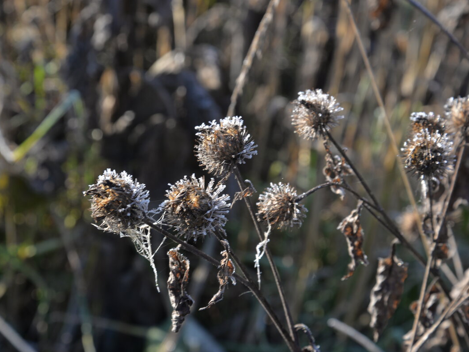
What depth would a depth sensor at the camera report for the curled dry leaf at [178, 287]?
29.5 cm

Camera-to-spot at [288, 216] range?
30.3 cm

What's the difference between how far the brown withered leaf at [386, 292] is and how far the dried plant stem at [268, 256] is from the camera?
5.5 cm

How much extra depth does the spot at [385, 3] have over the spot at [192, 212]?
19.5 cm

